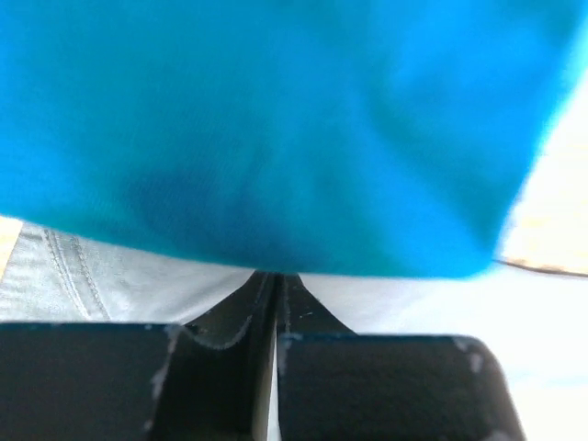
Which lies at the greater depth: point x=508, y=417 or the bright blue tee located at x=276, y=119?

The bright blue tee located at x=276, y=119.

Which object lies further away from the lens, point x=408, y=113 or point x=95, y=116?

Point x=408, y=113.

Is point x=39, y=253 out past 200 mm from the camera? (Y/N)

N.

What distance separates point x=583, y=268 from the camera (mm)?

230 mm.

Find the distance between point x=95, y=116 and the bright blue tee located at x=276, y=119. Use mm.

60 mm.

